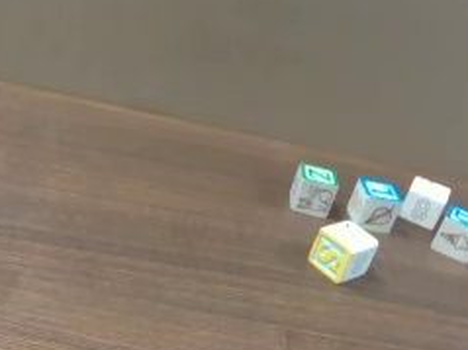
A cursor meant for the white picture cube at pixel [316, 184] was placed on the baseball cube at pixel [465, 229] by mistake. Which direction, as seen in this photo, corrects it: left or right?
Left.
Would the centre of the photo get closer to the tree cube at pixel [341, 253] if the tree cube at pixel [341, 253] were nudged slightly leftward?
Yes.
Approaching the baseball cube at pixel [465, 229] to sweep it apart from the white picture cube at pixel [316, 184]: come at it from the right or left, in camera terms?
Left.
